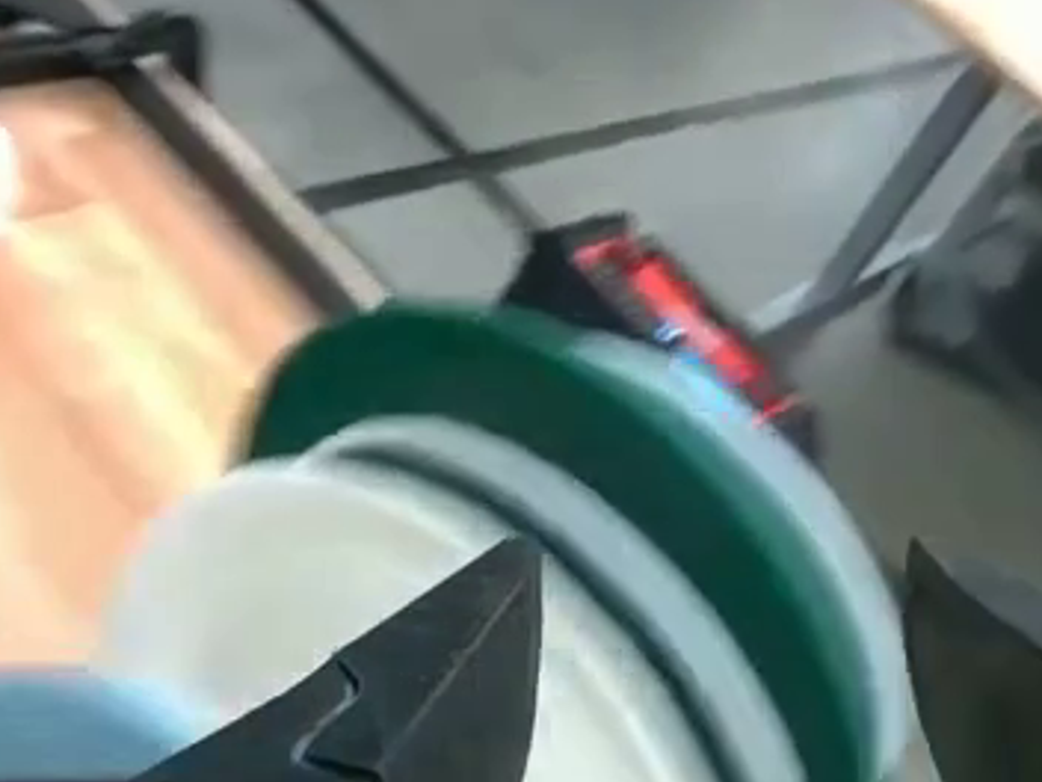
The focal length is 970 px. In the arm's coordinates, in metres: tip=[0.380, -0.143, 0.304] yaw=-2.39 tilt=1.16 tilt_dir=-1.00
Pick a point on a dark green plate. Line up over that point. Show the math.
Dark green plate: pixel (670, 454)
Going straight down, the gripper lands: below the picture
Error right in the picture ≈ 0.022 m
Error up in the picture ≈ 0.092 m
Picture right, in the arm's axes = (cos(yaw), sin(yaw)) = (cos(-2.39), sin(-2.39)) = (-0.731, -0.683)
Picture up, in the arm's axes = (-sin(yaw), cos(yaw)) = (0.683, -0.731)
Move = error right × picture right + error up × picture up = 0.022 × (-0.731, -0.683) + 0.092 × (0.683, -0.731) = (0.047, -0.082) m
Target = tip + move = (0.380, -0.143) + (0.047, -0.082) = (0.427, -0.225) m
Distance to move = √(0.047² + (-0.082)²) = 0.095 m
Lined up to begin with (within 0.02 m)? 0.095 ≥ 0.02, so no
